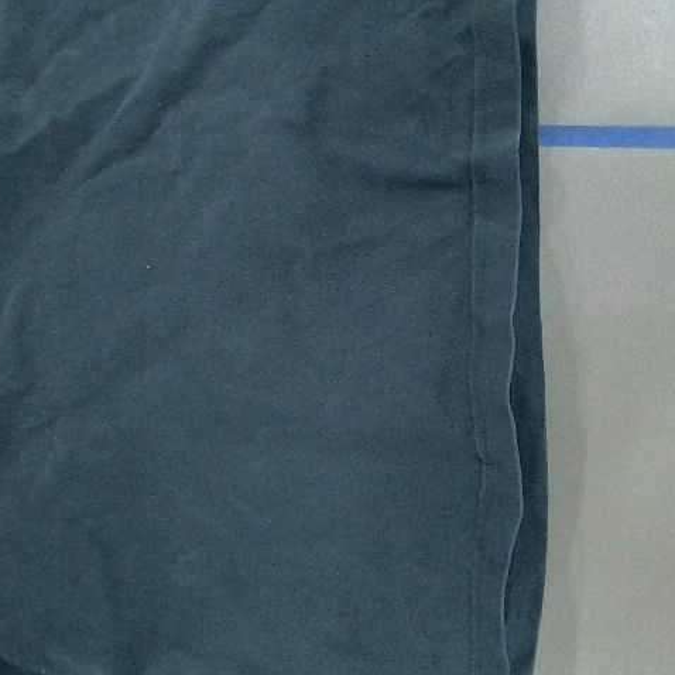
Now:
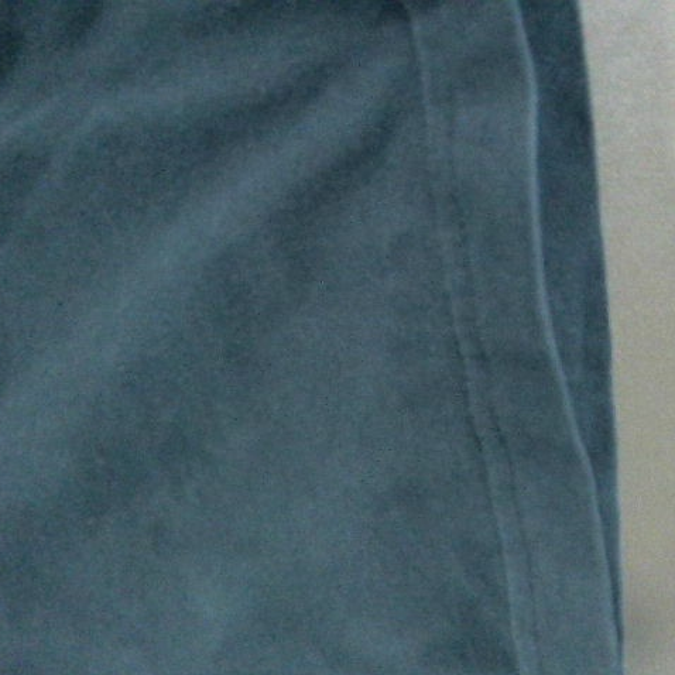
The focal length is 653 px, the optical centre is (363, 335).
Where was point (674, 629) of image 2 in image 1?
out of view
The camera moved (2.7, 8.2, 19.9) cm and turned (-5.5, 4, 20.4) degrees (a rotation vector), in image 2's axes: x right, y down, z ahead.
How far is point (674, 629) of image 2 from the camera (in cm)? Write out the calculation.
Match in image 1: out of view, so can't triangulate
Estimated depth ~ 13.7 cm
